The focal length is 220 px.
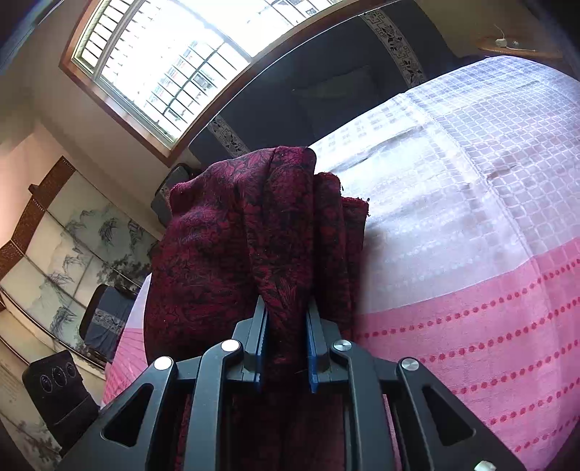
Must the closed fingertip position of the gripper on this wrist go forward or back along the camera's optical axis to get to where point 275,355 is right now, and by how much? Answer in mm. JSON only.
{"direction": "back", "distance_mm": 35}

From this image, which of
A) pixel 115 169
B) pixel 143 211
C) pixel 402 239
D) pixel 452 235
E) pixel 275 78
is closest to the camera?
pixel 452 235

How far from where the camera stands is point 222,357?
0.07 metres

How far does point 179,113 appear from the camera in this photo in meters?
1.39

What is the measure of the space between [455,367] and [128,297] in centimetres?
189.7

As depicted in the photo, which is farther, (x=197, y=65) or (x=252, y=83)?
(x=197, y=65)

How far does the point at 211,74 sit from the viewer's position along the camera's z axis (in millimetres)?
1145

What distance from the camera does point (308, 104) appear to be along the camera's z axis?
83.4 cm

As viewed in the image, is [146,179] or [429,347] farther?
[146,179]

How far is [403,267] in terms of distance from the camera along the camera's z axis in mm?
132

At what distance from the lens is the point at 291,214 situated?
0.358 ft

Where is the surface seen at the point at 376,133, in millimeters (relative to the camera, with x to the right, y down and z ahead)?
(110, -144, 245)

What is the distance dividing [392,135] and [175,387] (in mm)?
289

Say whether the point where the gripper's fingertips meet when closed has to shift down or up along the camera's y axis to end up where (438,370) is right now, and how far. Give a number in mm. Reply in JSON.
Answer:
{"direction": "down", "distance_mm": 27}

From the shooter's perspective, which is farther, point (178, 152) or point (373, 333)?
point (178, 152)

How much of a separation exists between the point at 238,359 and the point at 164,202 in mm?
1809

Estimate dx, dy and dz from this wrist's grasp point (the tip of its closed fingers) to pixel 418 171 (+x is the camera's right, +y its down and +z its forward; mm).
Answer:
(112, -102, 36)

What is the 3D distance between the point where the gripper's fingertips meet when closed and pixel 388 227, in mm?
94

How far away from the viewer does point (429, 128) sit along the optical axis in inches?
7.15

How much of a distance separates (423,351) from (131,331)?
64.0 cm

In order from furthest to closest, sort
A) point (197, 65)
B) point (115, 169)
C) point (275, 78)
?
point (115, 169) > point (197, 65) > point (275, 78)

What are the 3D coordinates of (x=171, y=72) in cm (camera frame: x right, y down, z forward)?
(-88.7, -129.4, 110.3)

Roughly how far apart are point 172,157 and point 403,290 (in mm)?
1772

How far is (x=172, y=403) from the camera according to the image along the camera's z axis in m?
0.05

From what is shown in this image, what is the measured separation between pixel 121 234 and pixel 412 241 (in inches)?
90.04

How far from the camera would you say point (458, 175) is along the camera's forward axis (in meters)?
0.13

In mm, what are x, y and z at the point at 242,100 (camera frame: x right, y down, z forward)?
(-247, -751, 960)
